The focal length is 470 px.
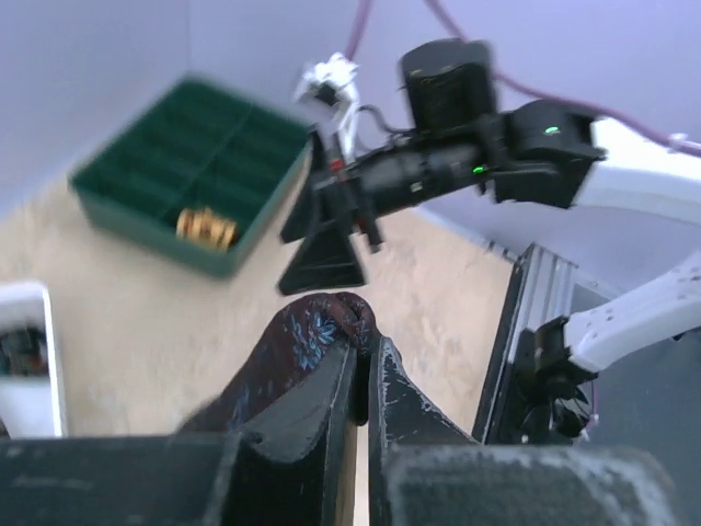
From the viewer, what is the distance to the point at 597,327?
1.757 feet

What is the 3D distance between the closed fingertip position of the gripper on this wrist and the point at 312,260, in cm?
25.5

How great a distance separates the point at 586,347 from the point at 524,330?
0.216 meters

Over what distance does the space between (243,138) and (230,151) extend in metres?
0.031

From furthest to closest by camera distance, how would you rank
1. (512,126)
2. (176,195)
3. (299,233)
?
(176,195) > (299,233) > (512,126)

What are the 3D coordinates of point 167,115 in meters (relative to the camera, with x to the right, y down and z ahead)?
(-0.288, -0.232, 0.770)

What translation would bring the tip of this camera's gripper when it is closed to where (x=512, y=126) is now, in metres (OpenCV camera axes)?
(0.116, -0.128, 0.198)

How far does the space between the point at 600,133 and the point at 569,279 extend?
0.559 m

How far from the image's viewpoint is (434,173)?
0.379m

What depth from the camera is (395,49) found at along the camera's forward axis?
0.718 meters

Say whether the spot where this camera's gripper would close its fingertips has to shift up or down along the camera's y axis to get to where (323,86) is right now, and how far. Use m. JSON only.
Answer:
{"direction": "up", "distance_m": 0.155}

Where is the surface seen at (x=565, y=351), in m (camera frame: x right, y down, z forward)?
(0.267, 0.110, 0.564)

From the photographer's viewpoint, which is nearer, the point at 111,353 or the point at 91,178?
the point at 111,353

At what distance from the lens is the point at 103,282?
0.644 m

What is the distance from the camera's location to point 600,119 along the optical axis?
35.3 cm

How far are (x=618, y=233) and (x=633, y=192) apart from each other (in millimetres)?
486

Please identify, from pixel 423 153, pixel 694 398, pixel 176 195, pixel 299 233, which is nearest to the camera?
pixel 423 153

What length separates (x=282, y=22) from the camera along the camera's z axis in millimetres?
772

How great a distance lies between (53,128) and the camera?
70.0cm

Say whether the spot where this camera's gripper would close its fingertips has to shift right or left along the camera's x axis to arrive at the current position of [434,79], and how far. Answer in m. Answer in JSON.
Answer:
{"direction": "right", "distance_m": 0.054}

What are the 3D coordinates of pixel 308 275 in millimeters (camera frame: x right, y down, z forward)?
(-35, 11, 410)

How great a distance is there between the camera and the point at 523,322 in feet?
2.507

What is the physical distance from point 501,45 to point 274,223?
0.427 m

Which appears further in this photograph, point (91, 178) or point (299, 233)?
point (91, 178)

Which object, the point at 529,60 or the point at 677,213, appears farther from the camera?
the point at 529,60

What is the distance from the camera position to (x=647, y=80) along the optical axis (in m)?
0.589

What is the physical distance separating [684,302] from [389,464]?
52.6cm
